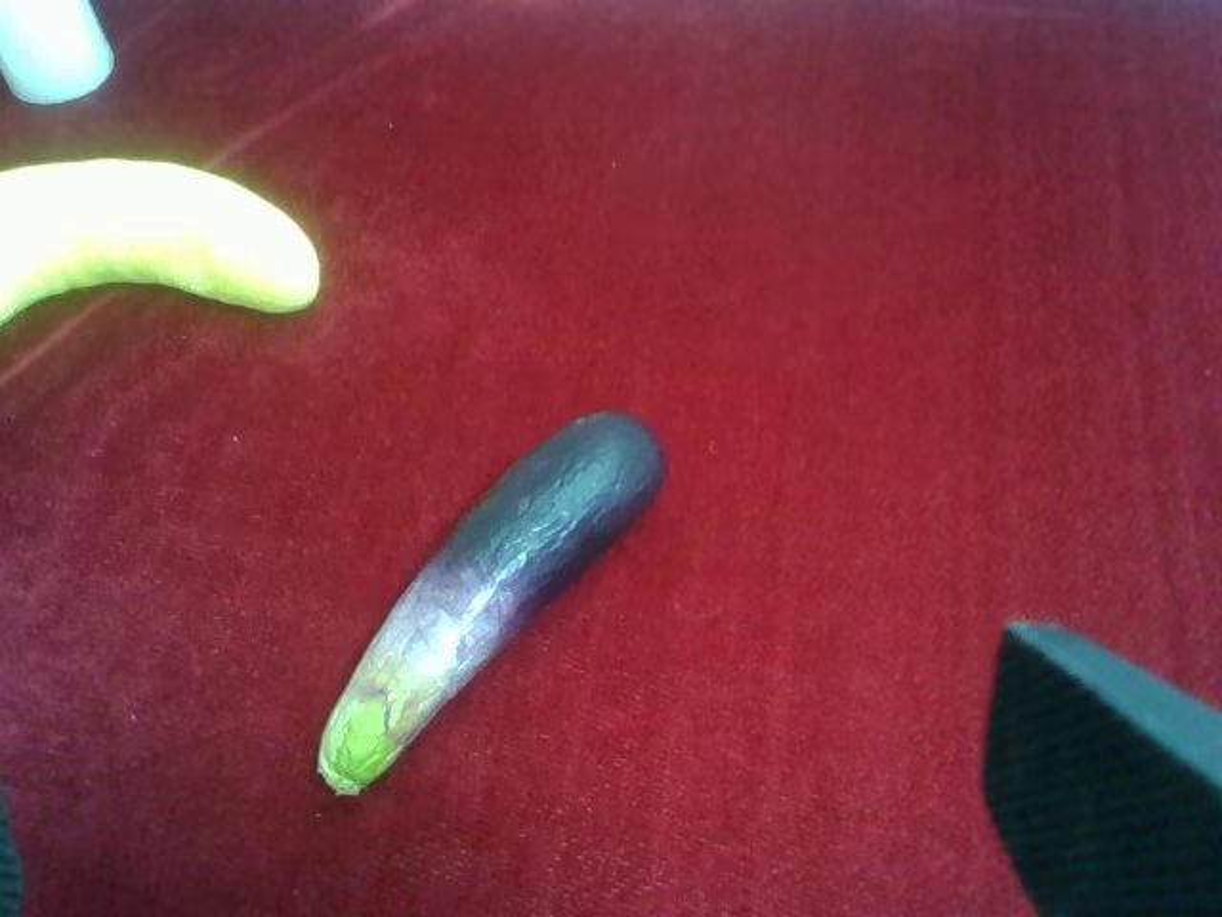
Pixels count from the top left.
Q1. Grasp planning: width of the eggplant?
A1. 1.4 in

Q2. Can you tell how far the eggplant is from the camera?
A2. 14.3 in

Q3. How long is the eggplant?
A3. 5.8 in

